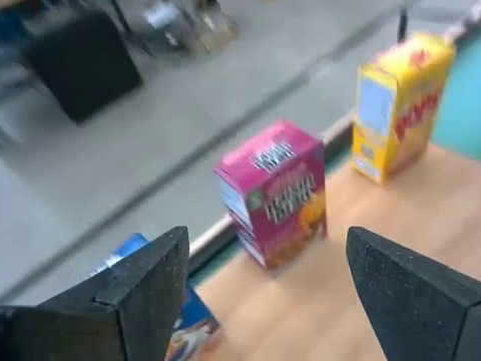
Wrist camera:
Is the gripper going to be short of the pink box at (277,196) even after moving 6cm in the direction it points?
yes
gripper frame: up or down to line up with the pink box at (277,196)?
down
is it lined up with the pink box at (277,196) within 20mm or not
no
